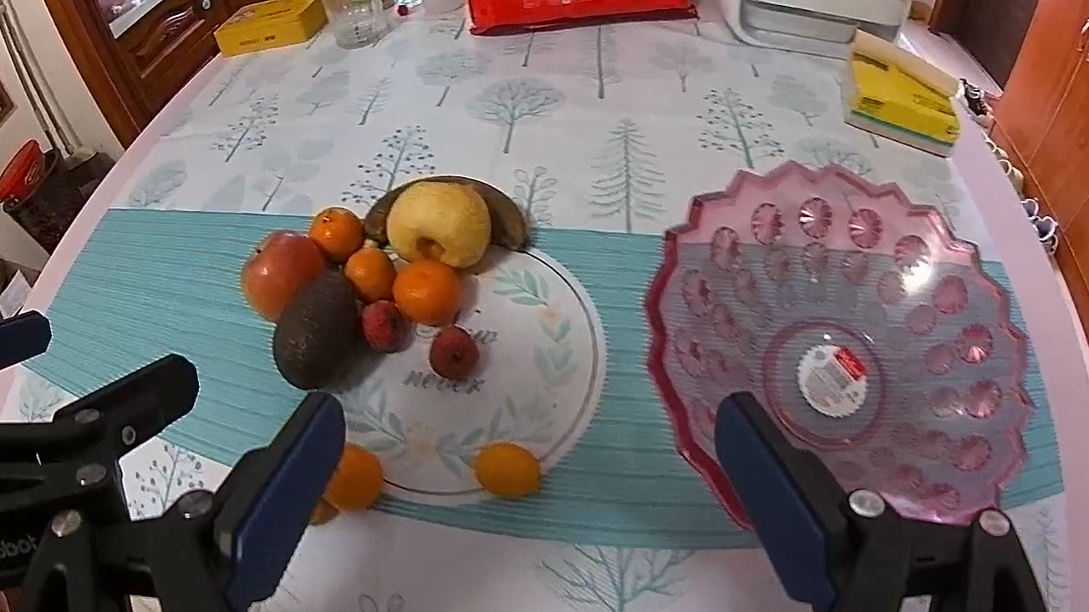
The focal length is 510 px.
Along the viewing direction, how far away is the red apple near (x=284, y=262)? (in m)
Approximately 0.328 metres

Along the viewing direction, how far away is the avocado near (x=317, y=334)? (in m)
Approximately 0.294 metres

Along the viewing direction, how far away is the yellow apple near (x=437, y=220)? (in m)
Approximately 0.332 metres

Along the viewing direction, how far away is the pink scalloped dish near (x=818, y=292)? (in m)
Approximately 0.324 metres

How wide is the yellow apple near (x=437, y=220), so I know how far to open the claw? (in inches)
Approximately 2.8 inches

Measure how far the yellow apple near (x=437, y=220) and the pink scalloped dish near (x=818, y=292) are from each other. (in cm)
Approximately 27.2 centimetres

